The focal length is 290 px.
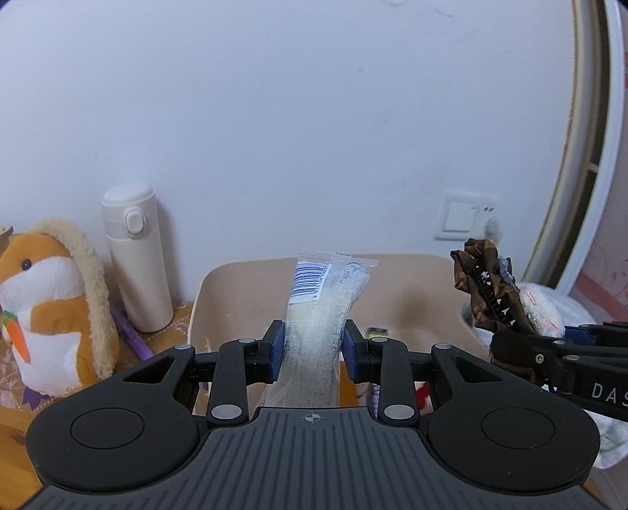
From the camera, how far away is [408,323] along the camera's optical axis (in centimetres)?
37.6

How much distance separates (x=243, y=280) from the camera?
0.939 ft

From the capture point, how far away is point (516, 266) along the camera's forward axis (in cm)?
60.4

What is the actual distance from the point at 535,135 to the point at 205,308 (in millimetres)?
644

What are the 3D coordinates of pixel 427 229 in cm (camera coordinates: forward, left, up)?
(45.7, -19.0, 4.7)

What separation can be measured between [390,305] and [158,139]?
345mm

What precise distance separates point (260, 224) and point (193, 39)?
9.85 inches

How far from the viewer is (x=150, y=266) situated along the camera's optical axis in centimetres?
29.2

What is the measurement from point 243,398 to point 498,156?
1.793ft

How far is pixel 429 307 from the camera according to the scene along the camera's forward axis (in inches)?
14.26

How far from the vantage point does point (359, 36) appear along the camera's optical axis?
28.0 cm

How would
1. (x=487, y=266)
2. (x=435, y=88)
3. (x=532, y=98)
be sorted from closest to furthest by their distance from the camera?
(x=487, y=266)
(x=435, y=88)
(x=532, y=98)

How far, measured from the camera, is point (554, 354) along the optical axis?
11.4cm

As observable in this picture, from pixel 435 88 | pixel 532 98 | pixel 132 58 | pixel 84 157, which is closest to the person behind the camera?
pixel 132 58

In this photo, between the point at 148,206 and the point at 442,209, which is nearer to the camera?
the point at 148,206

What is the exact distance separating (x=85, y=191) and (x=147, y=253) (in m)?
0.130

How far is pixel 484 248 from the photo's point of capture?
0.184 m

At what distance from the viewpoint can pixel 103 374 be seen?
0.201 m

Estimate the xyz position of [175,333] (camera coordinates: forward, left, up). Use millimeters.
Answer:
(335, 174, -96)

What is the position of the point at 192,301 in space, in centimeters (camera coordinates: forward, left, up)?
(39.7, 17.3, -6.4)

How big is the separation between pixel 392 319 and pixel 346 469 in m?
0.343

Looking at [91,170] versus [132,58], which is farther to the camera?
[91,170]

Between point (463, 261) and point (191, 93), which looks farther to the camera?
point (191, 93)
